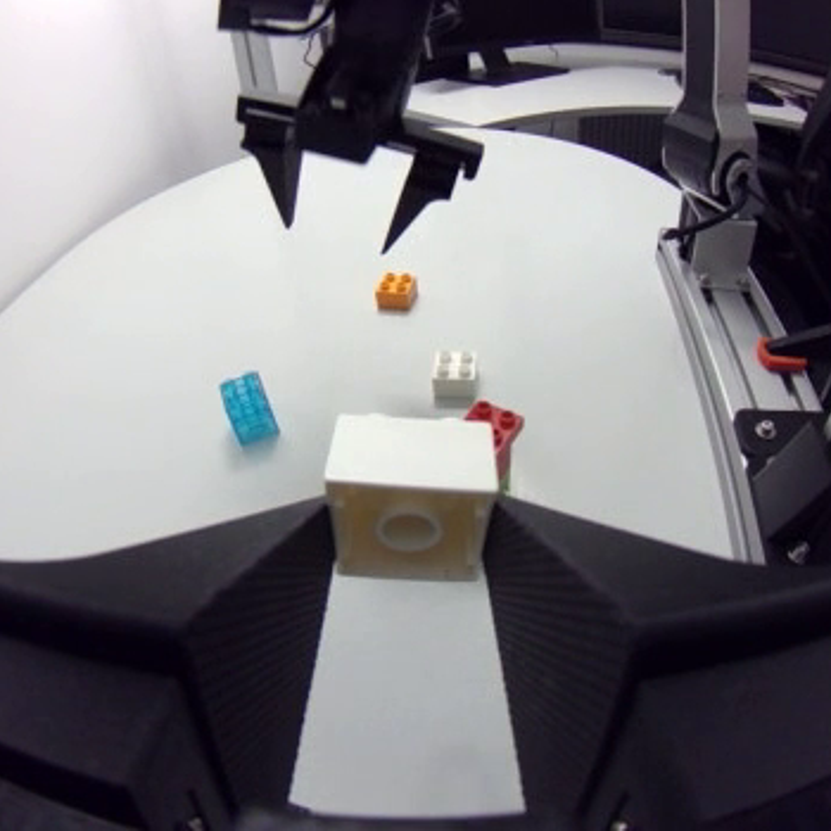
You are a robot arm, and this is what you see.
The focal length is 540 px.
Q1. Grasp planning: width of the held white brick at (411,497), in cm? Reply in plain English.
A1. roughly 3.0 cm

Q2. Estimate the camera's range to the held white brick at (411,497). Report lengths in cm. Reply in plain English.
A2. 9.4 cm or so.

